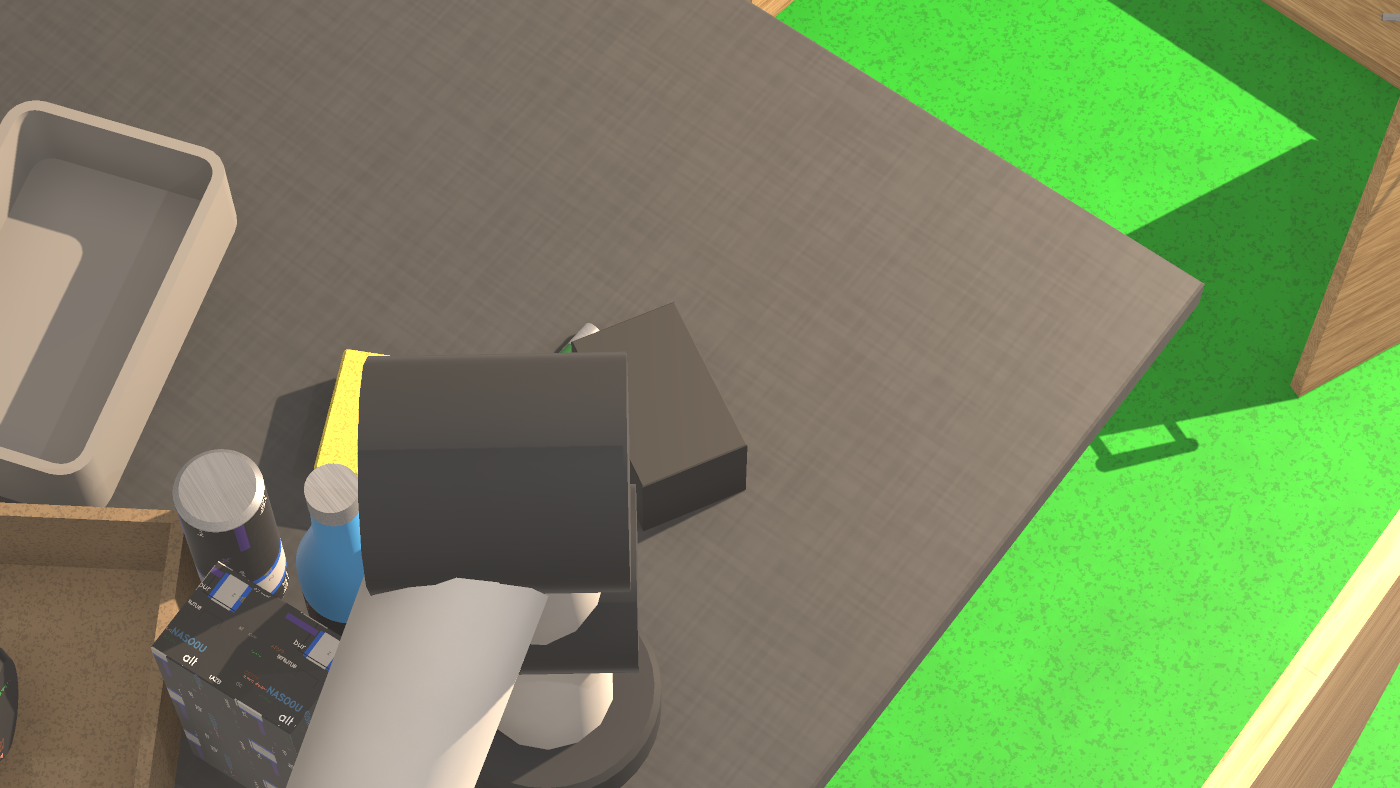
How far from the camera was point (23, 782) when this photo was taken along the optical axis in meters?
1.815

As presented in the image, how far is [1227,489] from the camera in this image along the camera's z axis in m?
2.769

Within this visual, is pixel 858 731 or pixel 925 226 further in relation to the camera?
pixel 925 226

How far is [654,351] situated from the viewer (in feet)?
6.173

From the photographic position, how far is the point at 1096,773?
2.643 m

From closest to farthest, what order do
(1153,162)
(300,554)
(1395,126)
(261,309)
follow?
(300,554)
(261,309)
(1395,126)
(1153,162)

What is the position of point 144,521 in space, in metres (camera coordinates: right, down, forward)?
(-0.330, 0.076, 1.815)

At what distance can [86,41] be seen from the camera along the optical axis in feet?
6.765

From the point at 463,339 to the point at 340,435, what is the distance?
116 millimetres

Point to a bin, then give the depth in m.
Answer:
(95, 290), 1.970 m

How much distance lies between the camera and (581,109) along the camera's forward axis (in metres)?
2.039

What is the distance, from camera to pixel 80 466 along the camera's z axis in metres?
1.847

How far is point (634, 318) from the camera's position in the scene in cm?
189.2

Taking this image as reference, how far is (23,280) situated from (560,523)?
32.10 inches

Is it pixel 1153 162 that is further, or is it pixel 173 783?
pixel 1153 162

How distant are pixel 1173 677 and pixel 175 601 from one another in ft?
3.789

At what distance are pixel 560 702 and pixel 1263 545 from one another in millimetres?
1170

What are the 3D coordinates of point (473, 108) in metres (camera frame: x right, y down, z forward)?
(-0.151, -0.191, 2.039)
